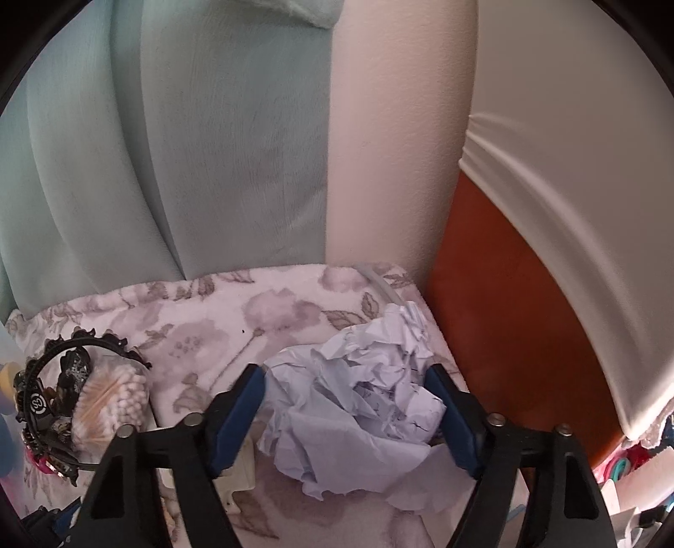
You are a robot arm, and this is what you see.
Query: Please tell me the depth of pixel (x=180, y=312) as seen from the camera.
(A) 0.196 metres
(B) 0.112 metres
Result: A
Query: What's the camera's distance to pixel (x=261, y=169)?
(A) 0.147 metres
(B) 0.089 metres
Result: A
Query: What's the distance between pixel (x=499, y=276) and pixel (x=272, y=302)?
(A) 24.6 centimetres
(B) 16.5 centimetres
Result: B
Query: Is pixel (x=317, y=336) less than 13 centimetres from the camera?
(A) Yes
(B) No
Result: B
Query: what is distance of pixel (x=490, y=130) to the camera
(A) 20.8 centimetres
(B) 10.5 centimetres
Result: B
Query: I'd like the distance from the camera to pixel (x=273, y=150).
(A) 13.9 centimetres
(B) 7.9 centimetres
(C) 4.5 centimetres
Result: A
